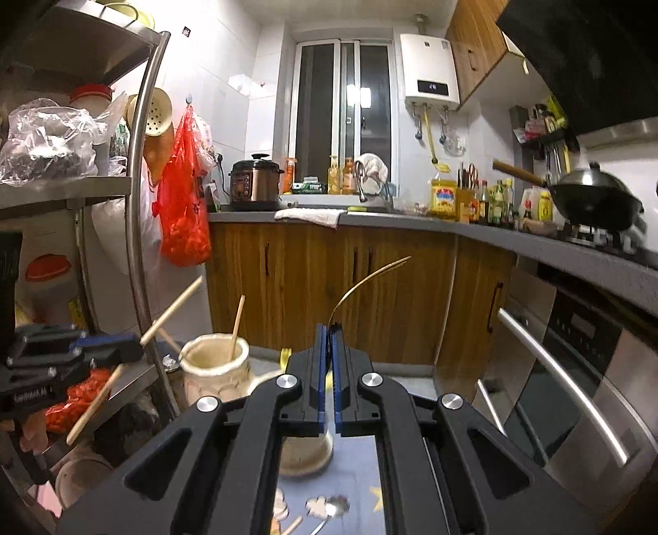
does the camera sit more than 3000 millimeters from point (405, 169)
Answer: no
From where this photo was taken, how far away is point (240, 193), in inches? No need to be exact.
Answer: 46 inches
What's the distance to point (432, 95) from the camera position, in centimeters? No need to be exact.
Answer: 115 centimeters
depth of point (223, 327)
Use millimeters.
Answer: 1296 millimeters
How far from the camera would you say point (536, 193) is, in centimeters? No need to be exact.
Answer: 89 centimeters
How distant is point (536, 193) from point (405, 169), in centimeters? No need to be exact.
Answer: 82 centimeters
